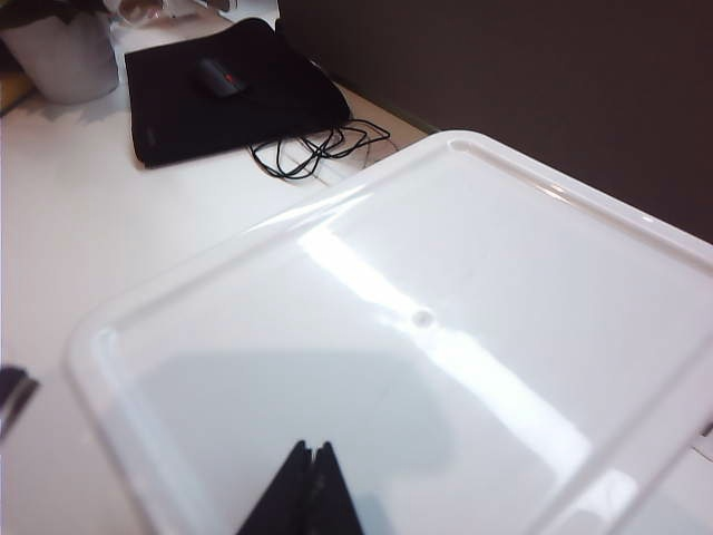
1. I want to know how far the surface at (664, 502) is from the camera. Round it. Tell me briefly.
34 cm.
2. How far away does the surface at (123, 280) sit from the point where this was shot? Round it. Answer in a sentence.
The camera is 51 cm from the surface at (123, 280).
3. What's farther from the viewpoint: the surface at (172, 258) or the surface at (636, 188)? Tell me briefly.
Looks like the surface at (172, 258).
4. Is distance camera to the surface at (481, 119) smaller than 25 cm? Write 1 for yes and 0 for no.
0
